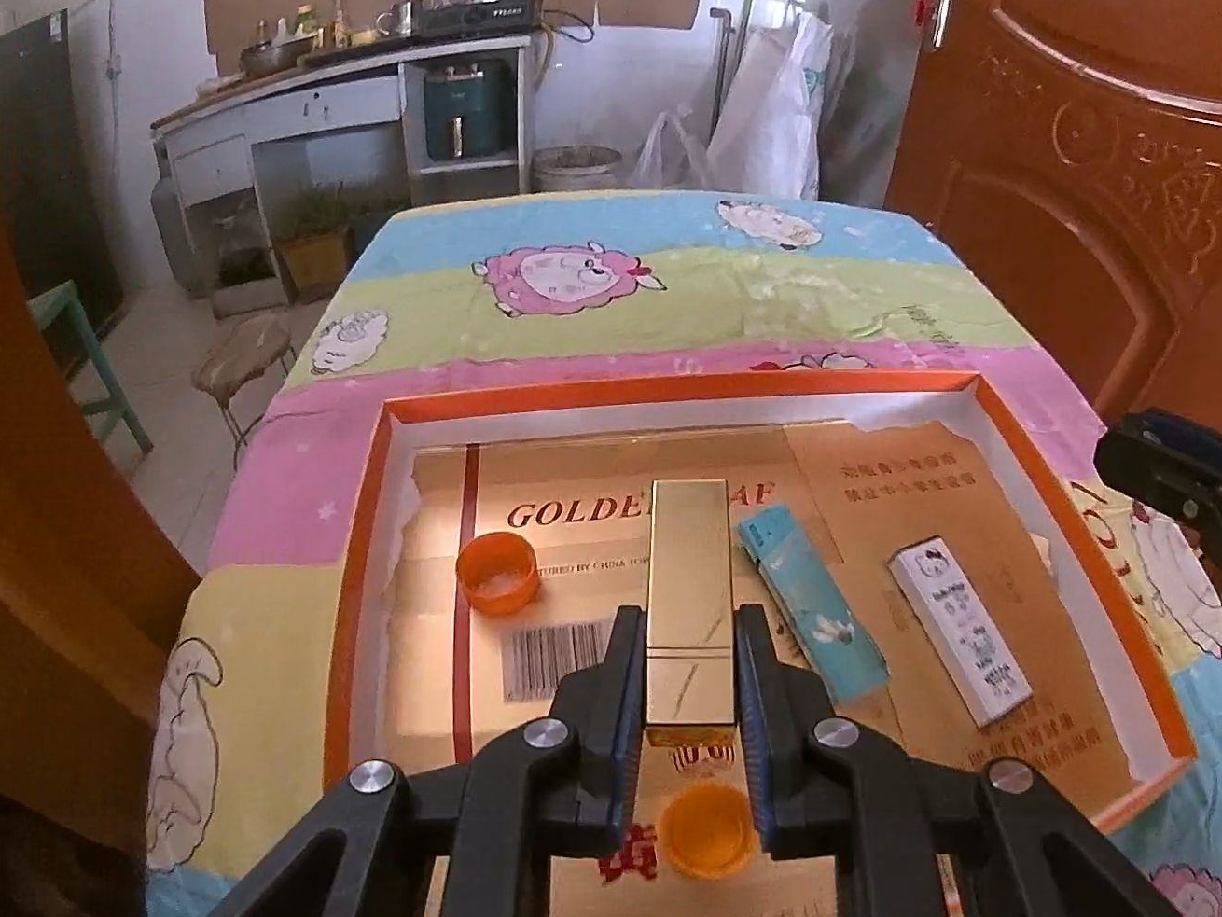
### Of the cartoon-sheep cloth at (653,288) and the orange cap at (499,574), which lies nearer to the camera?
orange cap

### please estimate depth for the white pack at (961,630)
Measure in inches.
7.7

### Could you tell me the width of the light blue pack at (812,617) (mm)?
22

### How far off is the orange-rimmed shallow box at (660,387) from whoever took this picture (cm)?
25.0

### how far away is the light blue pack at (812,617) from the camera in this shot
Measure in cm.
19.4

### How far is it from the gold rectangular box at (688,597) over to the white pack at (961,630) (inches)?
5.2

